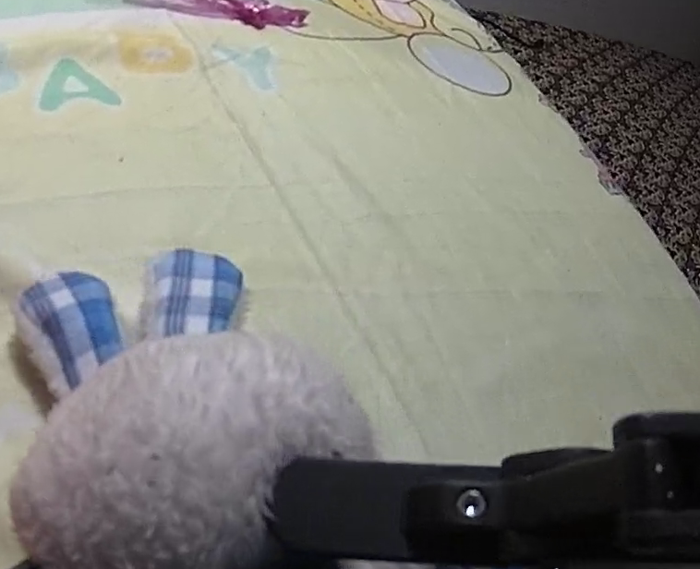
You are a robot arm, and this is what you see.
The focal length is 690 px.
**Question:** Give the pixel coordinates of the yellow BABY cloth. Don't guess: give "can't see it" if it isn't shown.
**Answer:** (334, 193)

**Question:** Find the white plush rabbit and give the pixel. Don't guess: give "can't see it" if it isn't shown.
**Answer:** (177, 461)

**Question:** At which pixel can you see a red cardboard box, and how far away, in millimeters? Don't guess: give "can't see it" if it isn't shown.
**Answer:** can't see it

